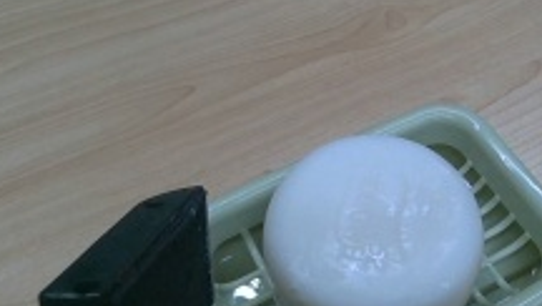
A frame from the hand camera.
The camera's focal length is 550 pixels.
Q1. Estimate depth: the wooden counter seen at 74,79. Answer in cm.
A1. About 27 cm

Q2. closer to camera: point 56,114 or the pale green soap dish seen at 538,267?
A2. The pale green soap dish seen at 538,267

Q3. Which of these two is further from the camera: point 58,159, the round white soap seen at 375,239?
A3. Point 58,159

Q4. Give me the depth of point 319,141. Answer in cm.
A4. About 24 cm

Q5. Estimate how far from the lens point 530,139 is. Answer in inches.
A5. About 9 in

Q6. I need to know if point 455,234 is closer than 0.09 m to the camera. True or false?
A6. False

